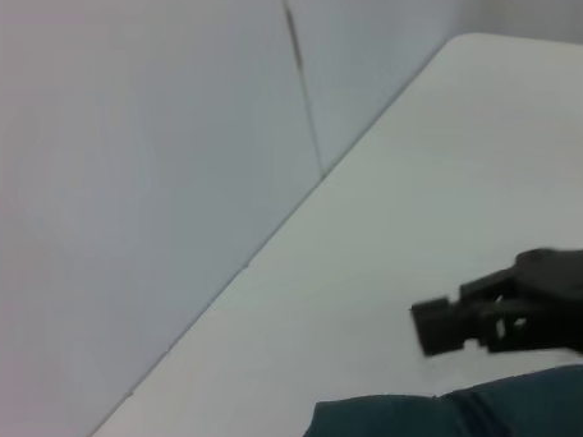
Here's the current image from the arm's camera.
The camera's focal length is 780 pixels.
Question: Pixel 225,279 is how far from the camera? Measure in cm.
Answer: In this image, the depth of pixel 225,279 is roughly 55.5cm.

Question: Which is nearer to the camera, would you say: pixel 68,321 or pixel 517,113?
Answer: Of the two, pixel 68,321 and pixel 517,113, the one nearest the camera is pixel 68,321.

Question: What's the range from the camera to pixel 129,378? Measure in cm.
Answer: The range from the camera to pixel 129,378 is 49.8cm.

Question: Compute the depth of pixel 386,267 in camera coordinates. Measure in cm.
Answer: The z-distance from the camera to pixel 386,267 is 54.7cm.

Question: What's the depth of pixel 93,327 in this frame? Measure in cm.
Answer: Pixel 93,327 is at a depth of 45.9cm.

Question: What depth would a depth sensor at the camera report for pixel 244,299? Measure in cm.
Answer: Relative to the camera, pixel 244,299 sits at a depth of 54.7cm.

Question: what's the real distance pixel 386,267 to pixel 129,378
Measure in cm.
Answer: Measured in 3D, the distance from pixel 386,267 to pixel 129,378 is 19.0cm.

